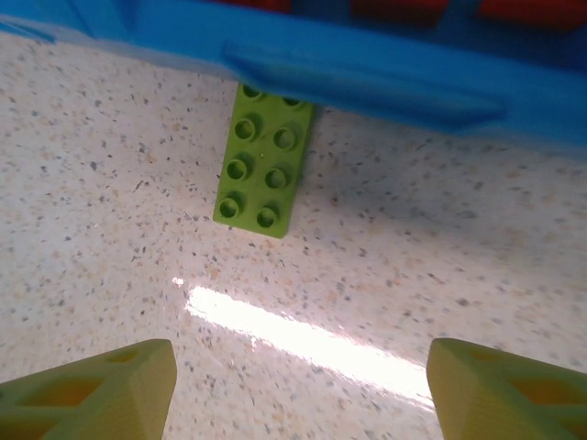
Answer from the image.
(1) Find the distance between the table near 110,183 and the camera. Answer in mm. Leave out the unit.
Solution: 169
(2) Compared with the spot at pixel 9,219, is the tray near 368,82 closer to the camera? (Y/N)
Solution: Y
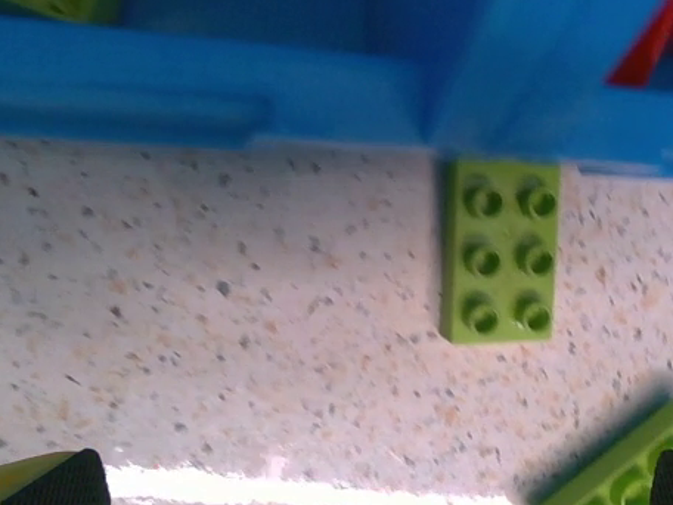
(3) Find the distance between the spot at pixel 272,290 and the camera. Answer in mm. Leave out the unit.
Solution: 158
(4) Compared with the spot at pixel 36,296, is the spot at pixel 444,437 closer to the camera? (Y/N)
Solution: N
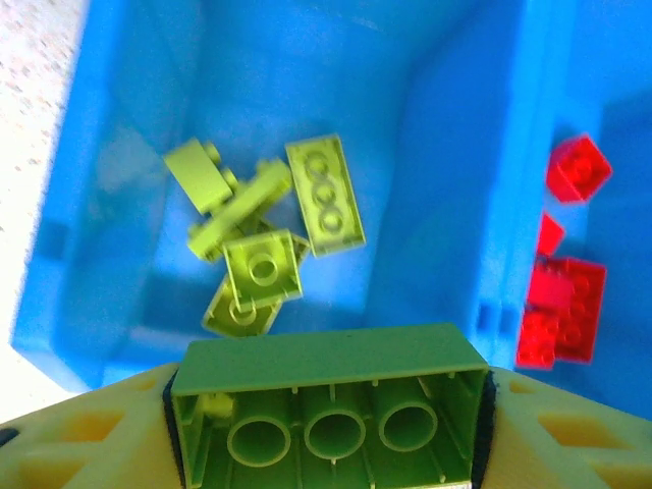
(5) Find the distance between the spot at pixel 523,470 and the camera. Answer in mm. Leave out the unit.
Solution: 61
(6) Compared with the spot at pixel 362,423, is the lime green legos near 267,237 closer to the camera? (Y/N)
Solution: N
